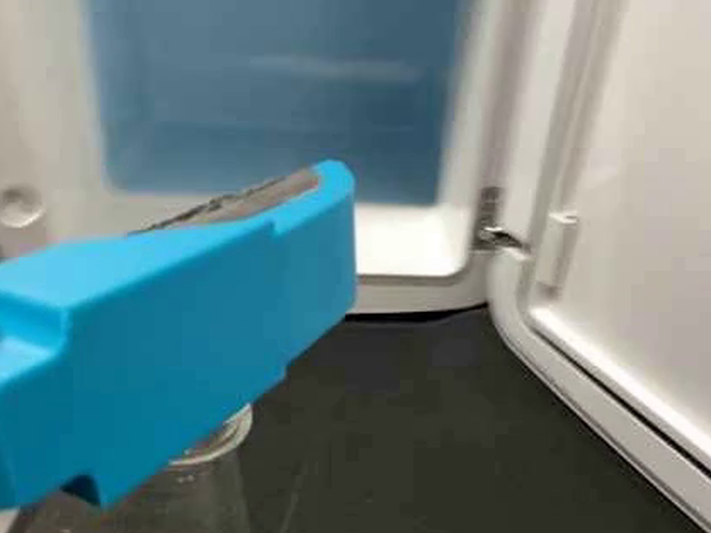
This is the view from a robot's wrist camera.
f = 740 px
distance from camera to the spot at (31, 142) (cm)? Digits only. 35.5
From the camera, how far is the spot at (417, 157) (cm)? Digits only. 51.7
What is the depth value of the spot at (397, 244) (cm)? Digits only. 41.6
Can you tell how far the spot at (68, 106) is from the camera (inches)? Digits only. 15.5
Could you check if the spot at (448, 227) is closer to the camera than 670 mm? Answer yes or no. yes
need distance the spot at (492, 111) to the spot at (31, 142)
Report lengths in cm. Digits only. 21.6
